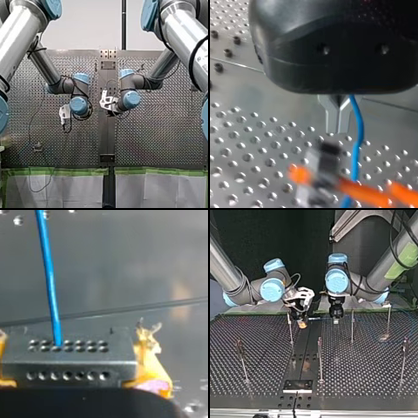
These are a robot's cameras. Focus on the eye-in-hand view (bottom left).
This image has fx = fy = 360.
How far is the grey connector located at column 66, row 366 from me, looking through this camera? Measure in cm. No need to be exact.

11

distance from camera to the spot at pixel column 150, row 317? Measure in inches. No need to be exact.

10

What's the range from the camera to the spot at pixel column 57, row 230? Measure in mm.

244

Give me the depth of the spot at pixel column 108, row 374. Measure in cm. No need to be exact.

11

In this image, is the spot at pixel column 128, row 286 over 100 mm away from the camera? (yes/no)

yes

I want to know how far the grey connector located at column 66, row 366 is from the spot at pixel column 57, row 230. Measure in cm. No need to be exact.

15

